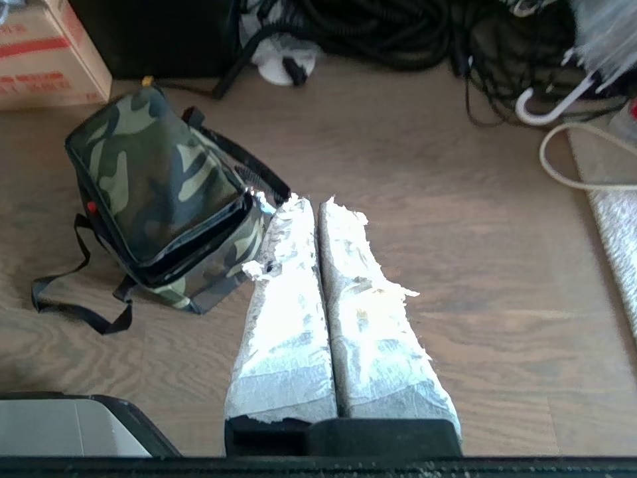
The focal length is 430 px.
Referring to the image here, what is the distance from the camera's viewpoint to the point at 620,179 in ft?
2.53

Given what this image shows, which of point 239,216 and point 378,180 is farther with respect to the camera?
point 378,180

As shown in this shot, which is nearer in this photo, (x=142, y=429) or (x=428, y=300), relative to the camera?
(x=142, y=429)

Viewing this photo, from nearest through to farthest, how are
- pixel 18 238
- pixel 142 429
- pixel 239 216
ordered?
pixel 142 429, pixel 239 216, pixel 18 238

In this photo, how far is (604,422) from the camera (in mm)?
634

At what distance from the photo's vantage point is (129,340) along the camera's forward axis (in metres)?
0.66

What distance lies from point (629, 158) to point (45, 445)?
955 millimetres

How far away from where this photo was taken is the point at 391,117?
827 mm

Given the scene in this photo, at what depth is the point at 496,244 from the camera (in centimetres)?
73.0

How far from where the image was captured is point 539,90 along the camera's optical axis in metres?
0.82

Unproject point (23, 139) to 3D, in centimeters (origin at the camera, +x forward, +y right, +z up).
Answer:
(81.0, -59.9, 20.2)

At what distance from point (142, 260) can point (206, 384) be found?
228 mm

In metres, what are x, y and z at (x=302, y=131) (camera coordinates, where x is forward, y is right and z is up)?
(0.815, -0.033, 0.203)

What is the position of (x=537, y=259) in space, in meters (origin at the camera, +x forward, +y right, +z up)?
(0.720, 0.351, -0.034)

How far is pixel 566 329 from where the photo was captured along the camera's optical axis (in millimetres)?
679

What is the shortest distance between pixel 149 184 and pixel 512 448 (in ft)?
2.04

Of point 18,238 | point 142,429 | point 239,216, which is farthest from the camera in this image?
point 18,238

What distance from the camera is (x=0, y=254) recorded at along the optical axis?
28.18 inches

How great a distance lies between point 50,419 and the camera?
1.280 feet

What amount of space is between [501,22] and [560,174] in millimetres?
346

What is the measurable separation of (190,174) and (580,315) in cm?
62.4

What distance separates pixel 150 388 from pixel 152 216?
274 mm
